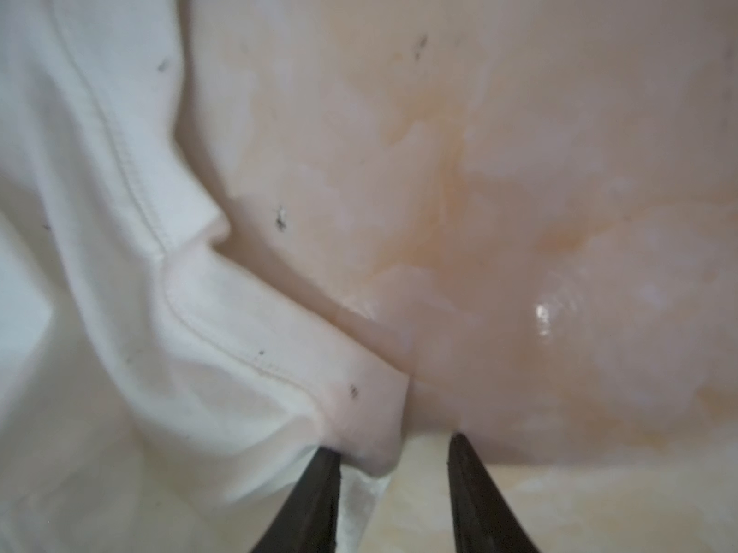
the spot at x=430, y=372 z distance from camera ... 8.6 centimetres.
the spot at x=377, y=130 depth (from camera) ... 6.8 centimetres.
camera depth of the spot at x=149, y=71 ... 7.1 centimetres.
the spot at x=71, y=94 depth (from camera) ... 7.6 centimetres.
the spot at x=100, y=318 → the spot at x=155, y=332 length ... 1.5 centimetres.
